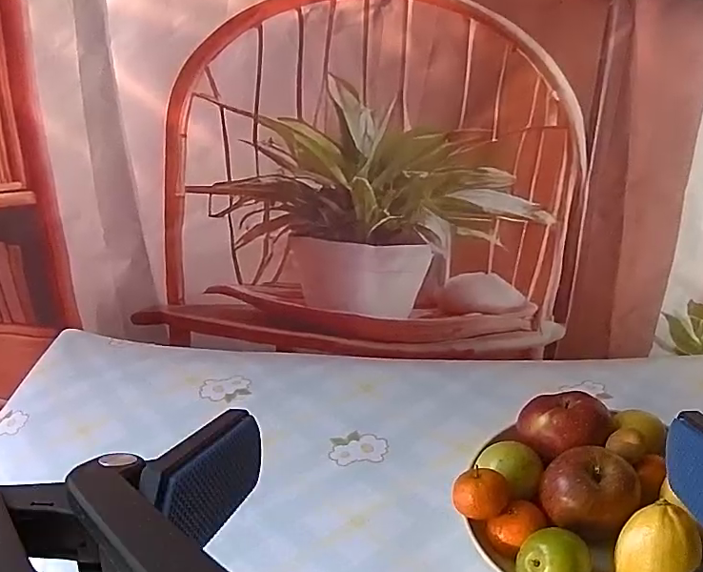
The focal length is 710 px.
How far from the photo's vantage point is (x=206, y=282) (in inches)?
29.62

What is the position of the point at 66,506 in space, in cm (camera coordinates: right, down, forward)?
(-4.3, 3.2, 9.6)

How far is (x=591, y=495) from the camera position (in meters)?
0.413

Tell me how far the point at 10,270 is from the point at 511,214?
54.9 centimetres

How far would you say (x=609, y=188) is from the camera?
66.5 centimetres

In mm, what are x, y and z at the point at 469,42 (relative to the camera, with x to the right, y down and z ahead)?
(100, -214, 595)

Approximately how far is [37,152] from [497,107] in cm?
46.0

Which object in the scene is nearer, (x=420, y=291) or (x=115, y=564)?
(x=115, y=564)

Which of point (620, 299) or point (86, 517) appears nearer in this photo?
point (86, 517)

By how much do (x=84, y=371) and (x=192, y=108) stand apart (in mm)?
264

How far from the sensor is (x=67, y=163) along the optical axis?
0.680m

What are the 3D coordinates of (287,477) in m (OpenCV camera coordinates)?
(-0.050, 0.141, 0.517)

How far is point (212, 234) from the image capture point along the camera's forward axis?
28.35 inches

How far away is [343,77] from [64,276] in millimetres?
377

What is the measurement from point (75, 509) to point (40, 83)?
0.648 m

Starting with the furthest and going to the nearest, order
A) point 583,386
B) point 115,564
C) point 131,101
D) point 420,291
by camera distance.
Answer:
point 420,291
point 131,101
point 583,386
point 115,564

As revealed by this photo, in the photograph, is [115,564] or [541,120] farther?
[541,120]

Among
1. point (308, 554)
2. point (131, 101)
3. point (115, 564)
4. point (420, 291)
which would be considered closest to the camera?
point (115, 564)

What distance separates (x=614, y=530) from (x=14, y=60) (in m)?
0.658

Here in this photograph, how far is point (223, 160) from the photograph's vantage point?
26.53 inches

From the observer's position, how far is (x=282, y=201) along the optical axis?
692 millimetres

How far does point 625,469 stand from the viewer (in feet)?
1.392

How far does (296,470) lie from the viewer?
1.721ft
